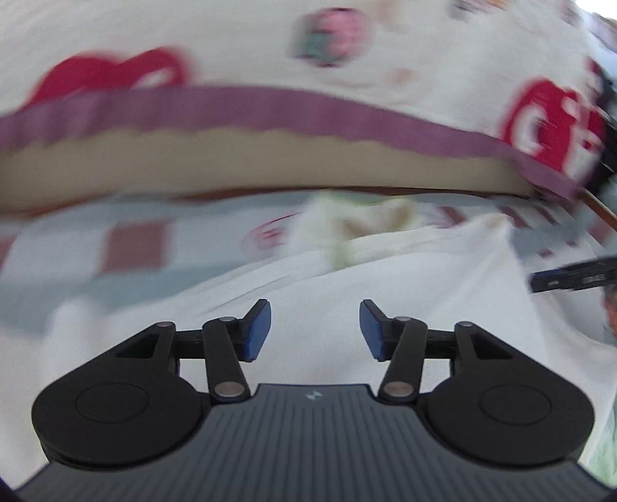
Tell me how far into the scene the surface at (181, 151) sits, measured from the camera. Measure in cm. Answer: Looks like 26.8 centimeters.
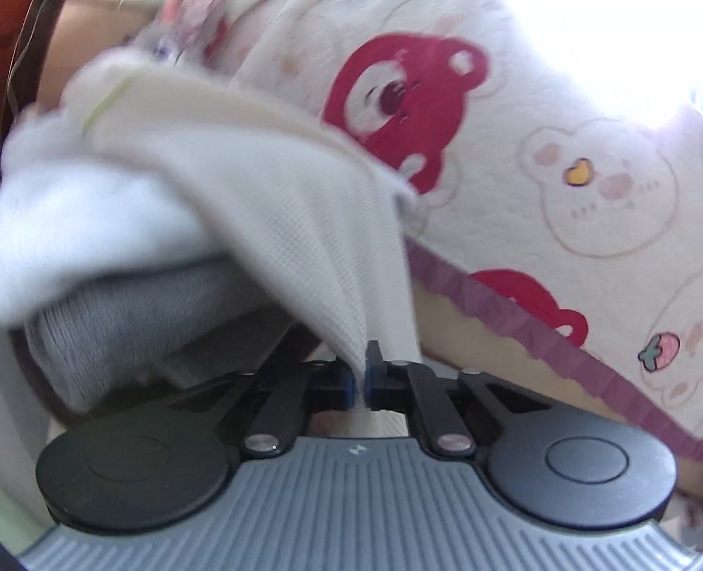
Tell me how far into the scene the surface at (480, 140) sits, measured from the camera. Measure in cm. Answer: Looks like 38.8 centimeters.
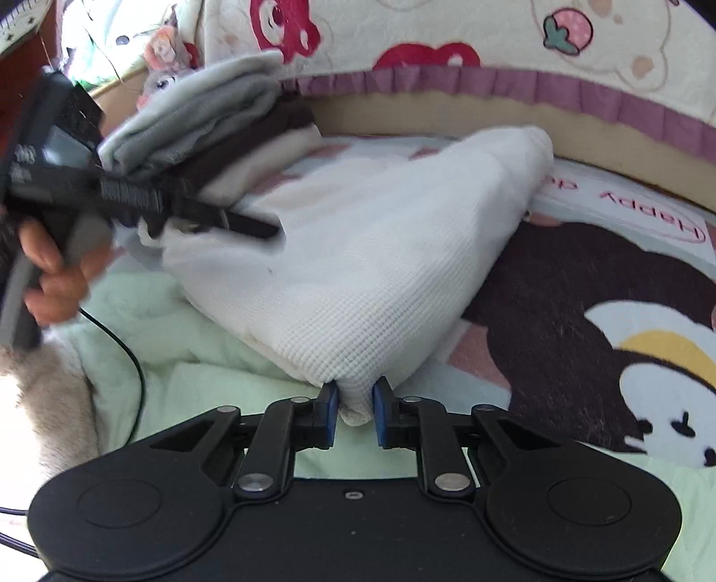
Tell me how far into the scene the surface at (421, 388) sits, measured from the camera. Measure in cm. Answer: Looks like 17.2 centimeters.
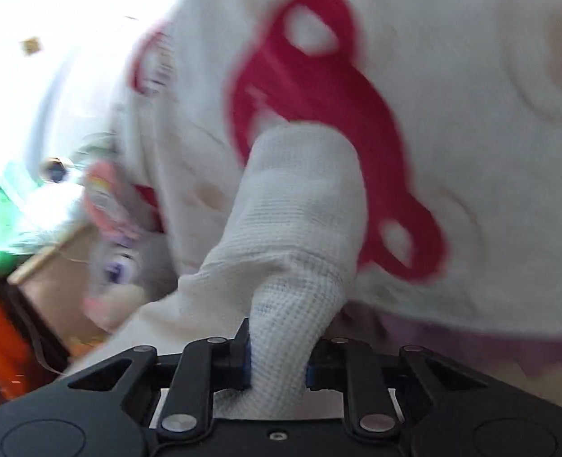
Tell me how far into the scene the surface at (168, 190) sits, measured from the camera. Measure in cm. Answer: Looks like 43.7 centimeters.
